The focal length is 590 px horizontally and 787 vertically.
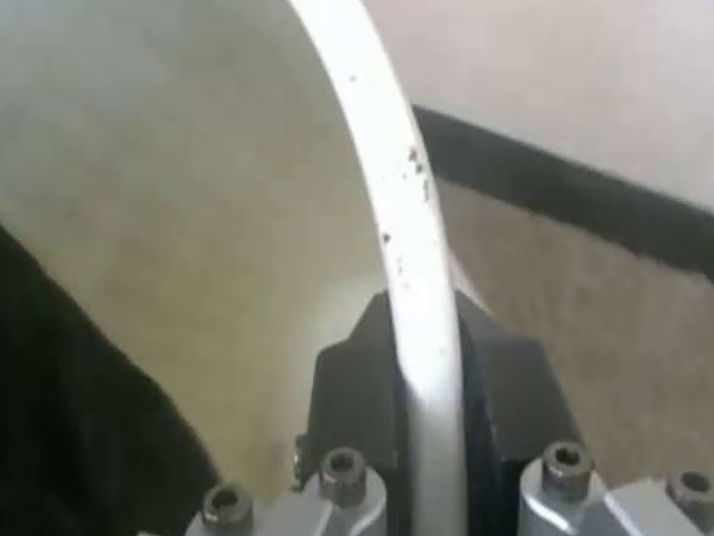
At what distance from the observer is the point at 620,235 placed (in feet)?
1.500

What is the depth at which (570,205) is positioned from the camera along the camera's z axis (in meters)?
0.463

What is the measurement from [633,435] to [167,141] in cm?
36.0

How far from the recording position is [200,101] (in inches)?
7.57

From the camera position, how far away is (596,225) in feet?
1.519

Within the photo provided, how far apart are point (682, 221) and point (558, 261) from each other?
91 mm

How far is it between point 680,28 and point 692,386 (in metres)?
0.203

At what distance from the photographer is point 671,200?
0.419m

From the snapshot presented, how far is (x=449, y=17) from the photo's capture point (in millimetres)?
399

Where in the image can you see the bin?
[189,170]

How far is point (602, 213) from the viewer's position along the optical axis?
453 mm

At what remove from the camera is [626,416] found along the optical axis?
0.419 metres

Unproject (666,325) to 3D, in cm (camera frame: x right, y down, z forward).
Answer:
(23.7, 3.3, 43.8)

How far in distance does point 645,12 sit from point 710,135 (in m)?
0.086

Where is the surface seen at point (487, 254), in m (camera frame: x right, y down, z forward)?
(0.108, -0.007, 0.481)
